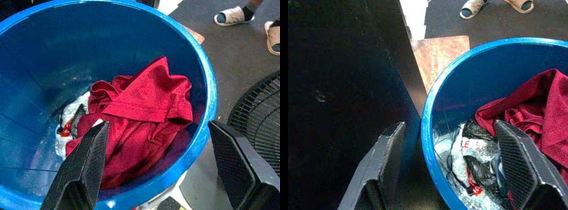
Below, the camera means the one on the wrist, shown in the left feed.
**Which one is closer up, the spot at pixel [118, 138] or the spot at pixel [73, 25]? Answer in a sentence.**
From the camera's viewpoint, the closer of the spot at pixel [118, 138] and the spot at pixel [73, 25] is the spot at pixel [118, 138].

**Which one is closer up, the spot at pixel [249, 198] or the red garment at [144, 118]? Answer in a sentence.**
From the camera's viewpoint, the closer of the spot at pixel [249, 198] and the red garment at [144, 118] is the spot at pixel [249, 198].

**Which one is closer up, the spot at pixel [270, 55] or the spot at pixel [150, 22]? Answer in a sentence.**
From the camera's viewpoint, the closer of the spot at pixel [270, 55] and the spot at pixel [150, 22] is the spot at pixel [150, 22].

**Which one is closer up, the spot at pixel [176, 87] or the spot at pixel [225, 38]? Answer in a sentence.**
From the camera's viewpoint, the closer of the spot at pixel [176, 87] and the spot at pixel [225, 38] is the spot at pixel [176, 87].

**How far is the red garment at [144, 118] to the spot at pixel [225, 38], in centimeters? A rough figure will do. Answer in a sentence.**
A straight line from the red garment at [144, 118] to the spot at pixel [225, 38] would be 103 cm long.

